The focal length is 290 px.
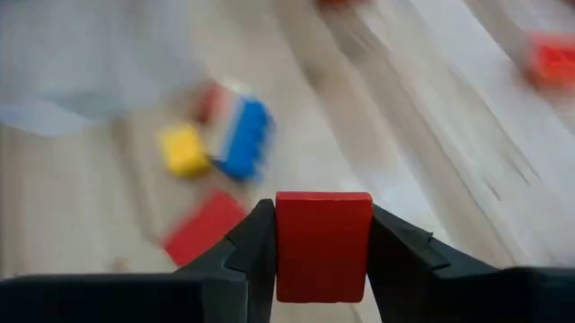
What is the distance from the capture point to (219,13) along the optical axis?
317 mm

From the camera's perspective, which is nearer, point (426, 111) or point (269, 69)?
point (426, 111)

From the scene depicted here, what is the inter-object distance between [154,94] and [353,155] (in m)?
0.20

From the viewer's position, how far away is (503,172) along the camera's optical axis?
233 millimetres

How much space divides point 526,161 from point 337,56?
18.4 cm

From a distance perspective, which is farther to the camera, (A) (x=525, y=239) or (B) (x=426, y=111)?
(B) (x=426, y=111)

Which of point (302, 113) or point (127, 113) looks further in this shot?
point (127, 113)

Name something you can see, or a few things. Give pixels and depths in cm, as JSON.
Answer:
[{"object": "red block", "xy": [324, 244], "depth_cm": 9.1}]

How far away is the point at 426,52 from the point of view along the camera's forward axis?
27.3cm

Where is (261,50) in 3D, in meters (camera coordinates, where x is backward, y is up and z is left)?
(-0.295, 0.113, 0.030)

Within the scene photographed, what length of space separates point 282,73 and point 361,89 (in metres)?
0.08

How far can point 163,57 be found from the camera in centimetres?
30.6

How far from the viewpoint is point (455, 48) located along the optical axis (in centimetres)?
27.1

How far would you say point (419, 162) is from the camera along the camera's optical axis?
0.24 m

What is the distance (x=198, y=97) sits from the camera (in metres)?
0.29

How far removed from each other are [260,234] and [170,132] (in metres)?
0.21

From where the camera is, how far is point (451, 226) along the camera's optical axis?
0.23 metres

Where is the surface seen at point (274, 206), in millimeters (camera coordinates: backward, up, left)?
(-101, -15, 6)
